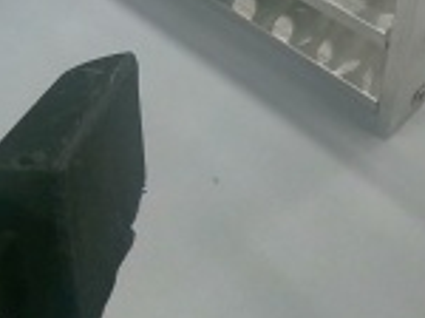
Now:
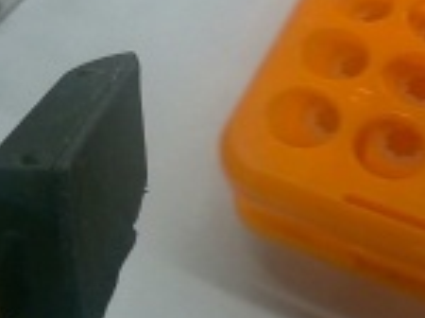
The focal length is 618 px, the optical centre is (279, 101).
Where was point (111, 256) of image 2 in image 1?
on the gripper
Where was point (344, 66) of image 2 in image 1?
out of view
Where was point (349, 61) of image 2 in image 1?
out of view
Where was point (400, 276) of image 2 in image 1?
out of view
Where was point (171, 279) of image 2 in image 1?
out of view
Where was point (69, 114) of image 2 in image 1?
on the gripper
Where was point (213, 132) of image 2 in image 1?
out of view
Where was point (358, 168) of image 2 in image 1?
out of view
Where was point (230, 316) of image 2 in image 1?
out of view
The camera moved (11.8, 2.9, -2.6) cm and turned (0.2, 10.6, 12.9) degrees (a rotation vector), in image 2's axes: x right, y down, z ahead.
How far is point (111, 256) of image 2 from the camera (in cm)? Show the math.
Match in image 1: it moves with the camera, so can't triangulate
Depth by eye ≈ 8.6 cm
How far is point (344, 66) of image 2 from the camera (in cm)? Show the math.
Match in image 1: out of view, so can't triangulate
Depth by eye ≈ 16.6 cm
